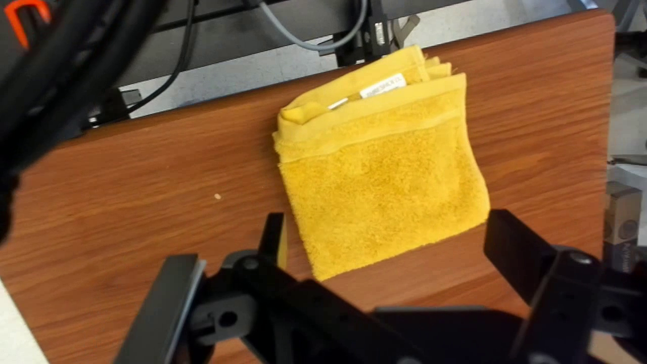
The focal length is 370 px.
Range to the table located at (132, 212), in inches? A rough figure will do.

13 inches

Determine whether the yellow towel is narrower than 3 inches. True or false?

False

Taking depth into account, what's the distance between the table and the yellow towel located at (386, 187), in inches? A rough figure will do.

9 inches

